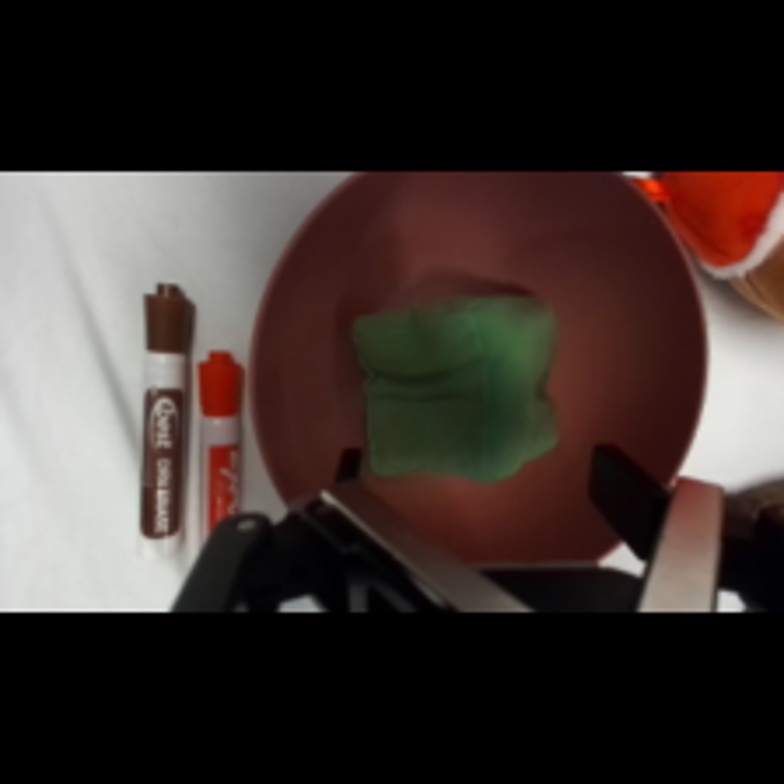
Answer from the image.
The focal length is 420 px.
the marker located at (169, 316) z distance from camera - 18.1 cm
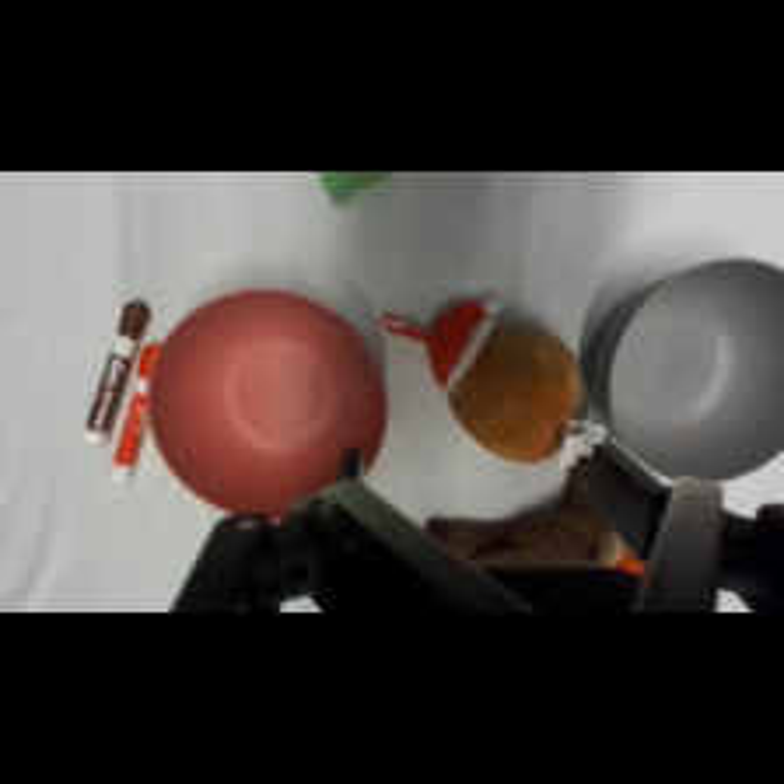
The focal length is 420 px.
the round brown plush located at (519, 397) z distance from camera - 30.7 cm
